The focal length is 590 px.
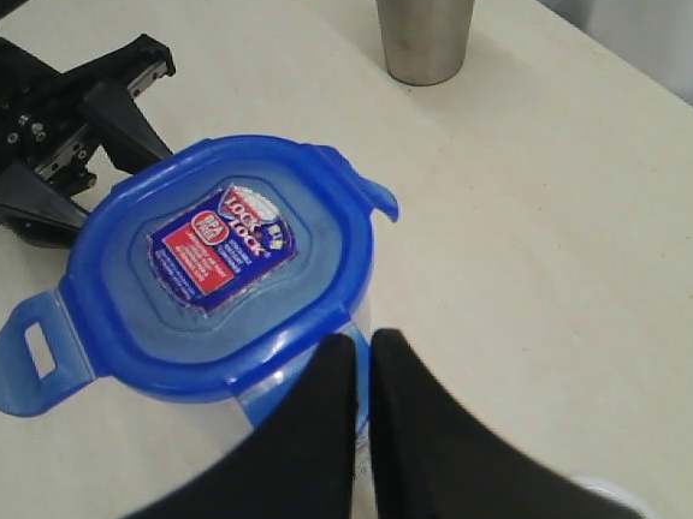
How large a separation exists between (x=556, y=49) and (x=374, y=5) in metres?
0.157

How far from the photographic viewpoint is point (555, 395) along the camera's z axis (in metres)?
0.304

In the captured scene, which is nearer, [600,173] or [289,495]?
[289,495]

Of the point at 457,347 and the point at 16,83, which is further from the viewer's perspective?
the point at 457,347

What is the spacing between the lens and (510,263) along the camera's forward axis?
0.349 metres

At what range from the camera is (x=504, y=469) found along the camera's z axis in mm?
68

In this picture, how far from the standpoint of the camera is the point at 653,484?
0.277 meters

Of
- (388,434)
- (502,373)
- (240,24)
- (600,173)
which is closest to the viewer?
(388,434)

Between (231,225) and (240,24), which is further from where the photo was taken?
(240,24)

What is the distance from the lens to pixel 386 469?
0.090 m

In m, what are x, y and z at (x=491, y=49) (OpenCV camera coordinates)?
(0.112, -0.163, 0.458)

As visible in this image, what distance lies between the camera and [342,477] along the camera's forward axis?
0.068 meters

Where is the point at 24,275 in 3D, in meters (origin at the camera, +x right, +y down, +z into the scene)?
(-0.203, 0.010, 0.374)

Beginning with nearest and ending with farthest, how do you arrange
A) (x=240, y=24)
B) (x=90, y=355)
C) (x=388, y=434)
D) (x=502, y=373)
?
(x=388, y=434) → (x=90, y=355) → (x=502, y=373) → (x=240, y=24)

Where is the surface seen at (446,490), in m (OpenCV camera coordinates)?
(0.010, 0.024, 0.062)

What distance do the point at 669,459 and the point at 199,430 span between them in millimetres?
227

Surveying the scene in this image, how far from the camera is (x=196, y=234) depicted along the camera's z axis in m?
0.162

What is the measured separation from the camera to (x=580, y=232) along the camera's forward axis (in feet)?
1.170

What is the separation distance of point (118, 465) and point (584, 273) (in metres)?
0.270

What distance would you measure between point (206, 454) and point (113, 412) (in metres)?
0.058

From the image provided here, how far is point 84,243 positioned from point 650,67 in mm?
418

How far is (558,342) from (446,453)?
0.878 feet

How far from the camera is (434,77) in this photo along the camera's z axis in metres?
0.436
